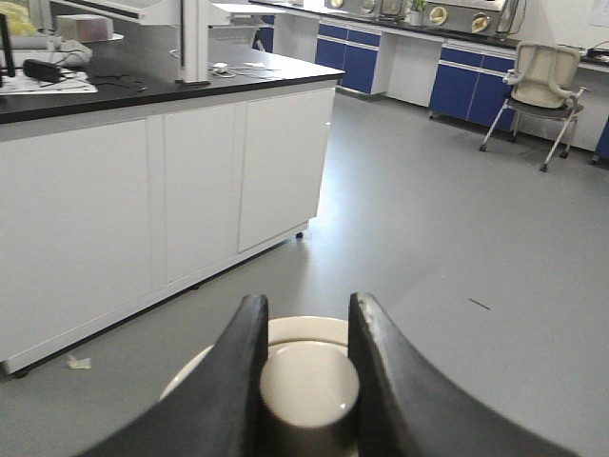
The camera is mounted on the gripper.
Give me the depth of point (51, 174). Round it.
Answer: It's about 1.2m away.
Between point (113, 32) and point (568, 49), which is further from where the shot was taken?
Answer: Point (568, 49) is further.
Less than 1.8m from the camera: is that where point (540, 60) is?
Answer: no
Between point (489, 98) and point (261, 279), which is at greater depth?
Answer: Point (489, 98) is the farther one.
